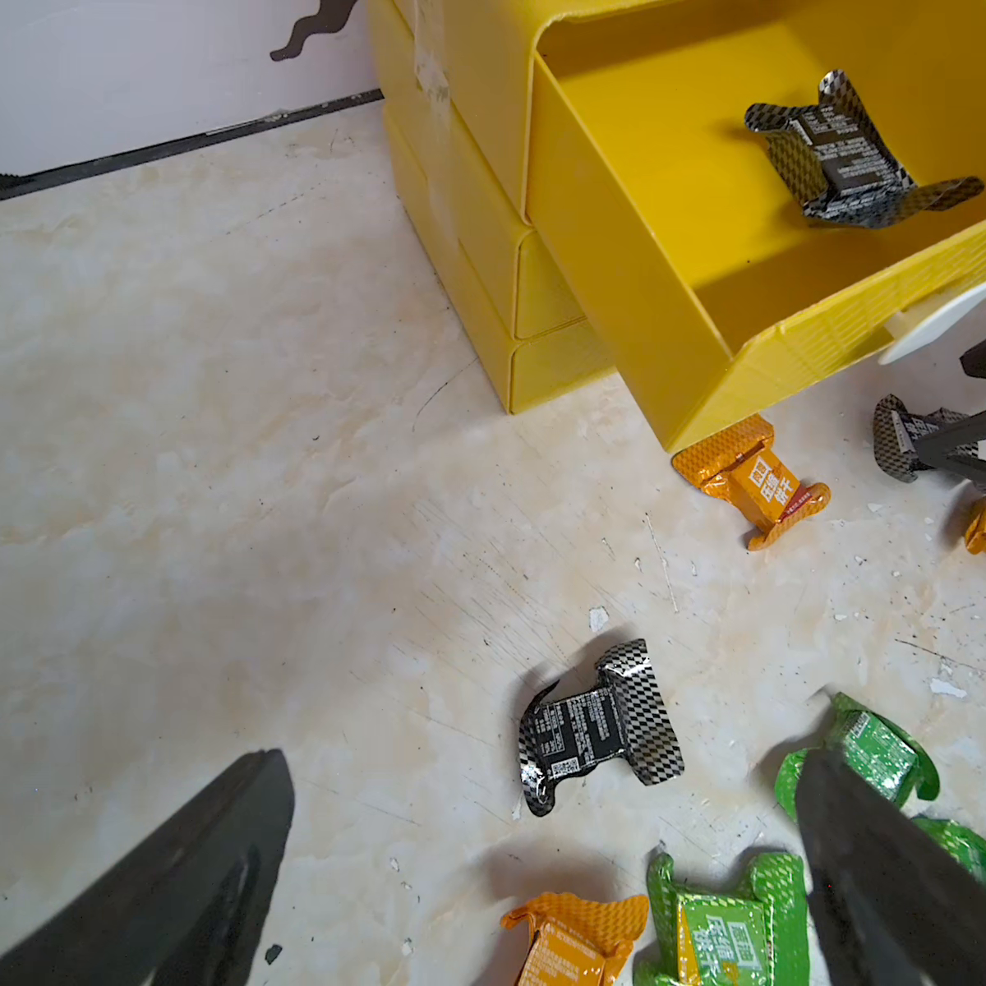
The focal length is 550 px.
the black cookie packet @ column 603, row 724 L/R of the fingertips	Right.
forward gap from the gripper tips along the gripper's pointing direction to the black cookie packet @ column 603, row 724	13.4cm.
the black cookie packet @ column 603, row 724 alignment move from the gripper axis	3.7cm to the right, 14.6cm down.
